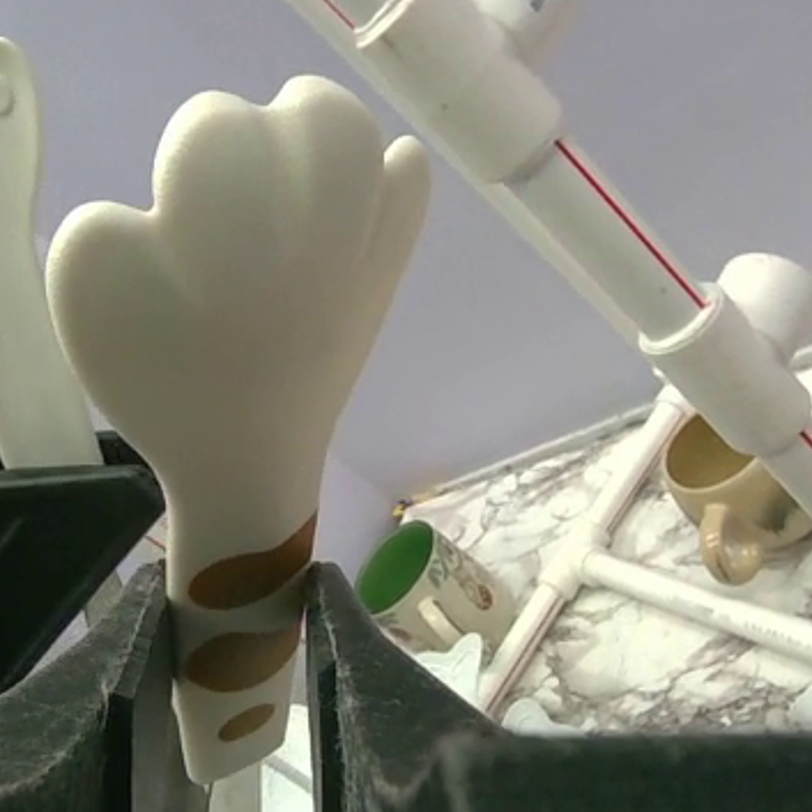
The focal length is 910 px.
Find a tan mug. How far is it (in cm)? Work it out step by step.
Location: (746, 514)
Edges: (669, 446), (766, 550)
Apparent size = sqrt((766 - 669)**2 + (550 - 446)**2) = 142 px
True size ~ 9.8 cm
Depth = focal length * true size / apparent size = 910 * 9.8 / 142 = 62.8 cm
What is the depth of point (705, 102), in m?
0.62
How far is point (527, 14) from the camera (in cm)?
26.8
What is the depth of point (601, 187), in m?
0.29
